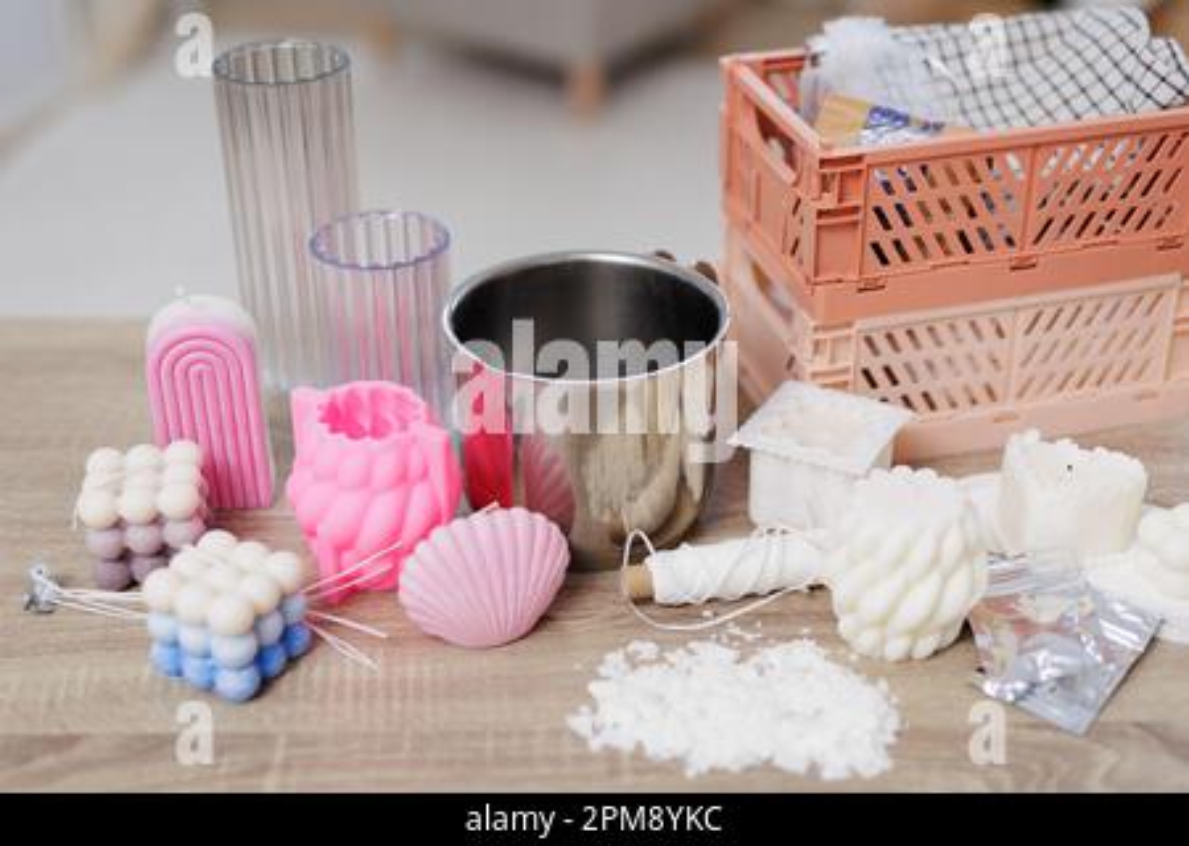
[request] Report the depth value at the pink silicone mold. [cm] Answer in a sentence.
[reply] Its depth is about 118.2 cm.
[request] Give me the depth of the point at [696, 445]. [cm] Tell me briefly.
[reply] Somewhere near 120.5 cm.
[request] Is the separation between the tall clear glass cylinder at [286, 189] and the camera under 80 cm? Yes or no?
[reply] no
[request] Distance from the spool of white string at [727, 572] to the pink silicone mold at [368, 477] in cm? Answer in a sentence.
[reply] I get 18.1 cm.
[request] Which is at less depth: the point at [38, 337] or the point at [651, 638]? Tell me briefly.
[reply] The point at [651, 638], by the look of it.
